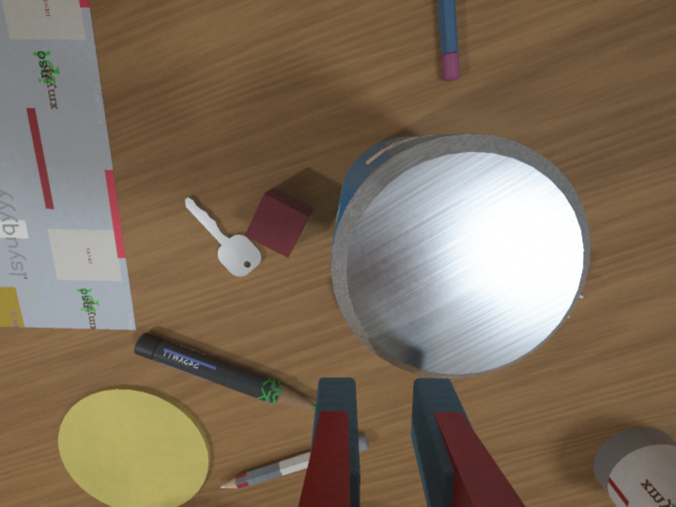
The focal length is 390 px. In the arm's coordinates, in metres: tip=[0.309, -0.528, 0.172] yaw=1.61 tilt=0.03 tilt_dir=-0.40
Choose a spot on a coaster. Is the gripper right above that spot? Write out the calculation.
Coaster: at (134, 448)
Where the gripper would land: (364, 256)
Error right in the image ≈ -0.151 m
Error up in the image ≈ -0.133 m
Image right, in the arm's axes = (cos(yaw), sin(yaw)) = (cos(1.61), sin(1.61)) = (-0.039, 0.999)
Image up, in the arm's axes = (-sin(yaw), cos(yaw)) = (-0.999, -0.039)
Move = error right * image right + error up * image up = -0.151 * (-0.039, 0.999) + (-0.133) * (-0.999, -0.039) = (0.139, -0.146) m
Goal = tip + move = (0.309, -0.528) + (0.139, -0.146) = (0.448, -0.674) m
Length of the move = sqrt(0.139^2 + (-0.146)^2) = 0.202 m
Lined up (within 0.02 m)? 0.202 >= 0.02, so no
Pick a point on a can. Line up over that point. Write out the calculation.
Can: at (457, 253)
Where the gripper would land: (364, 256)
Error right in the image ≈ 0.018 m
Error up in the image ≈ 0.037 m
Image right, in the arm's axes = (cos(yaw), sin(yaw)) = (cos(1.61), sin(1.61)) = (-0.039, 0.999)
Image up, in the arm's axes = (-sin(yaw), cos(yaw)) = (-0.999, -0.039)
Move = error right * image right + error up * image up = 0.018 * (-0.039, 0.999) + 0.037 * (-0.999, -0.039) = (-0.038, 0.017) m
Goal = tip + move = (0.309, -0.528) + (-0.038, 0.017) = (0.271, -0.511) m
Length of the move = sqrt((-0.038)^2 + 0.017^2) = 0.042 m
Lined up to begin with (within 0.02 m)? 0.042 >= 0.02, so no
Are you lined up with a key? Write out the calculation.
Key: at (230, 246)
Where the gripper would land: (364, 256)
Error right in the image ≈ -0.075 m
Error up in the image ≈ 0.007 m
Image right, in the arm's axes = (cos(yaw), sin(yaw)) = (cos(1.61), sin(1.61)) = (-0.039, 0.999)
Image up, in the arm's axes = (-sin(yaw), cos(yaw)) = (-0.999, -0.039)
Move = error right * image right + error up * image up = -0.075 * (-0.039, 0.999) + 0.007 * (-0.999, -0.039) = (-0.004, -0.075) m
Goal = tip + move = (0.309, -0.528) + (-0.004, -0.075) = (0.305, -0.603) m
Length of the move = sqrt((-0.004)^2 + (-0.075)^2) = 0.075 m
Lined up (within 0.02 m)? 0.075 >= 0.02, so no
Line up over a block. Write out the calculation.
Block: at (279, 222)
Where the gripper would land: (364, 256)
Error right in the image ≈ -0.043 m
Error up in the image ≈ 0.025 m
Image right, in the arm's axes = (cos(yaw), sin(yaw)) = (cos(1.61), sin(1.61)) = (-0.039, 0.999)
Image up, in the arm's axes = (-sin(yaw), cos(yaw)) = (-0.999, -0.039)
Move = error right * image right + error up * image up = -0.043 * (-0.039, 0.999) + 0.025 * (-0.999, -0.039) = (-0.023, -0.044) m
Goal = tip + move = (0.309, -0.528) + (-0.023, -0.044) = (0.286, -0.572) m
Length of the move = sqrt((-0.023)^2 + (-0.044)^2) = 0.050 m
Lined up to begin with (within 0.02 m)? 0.050 >= 0.02, so no
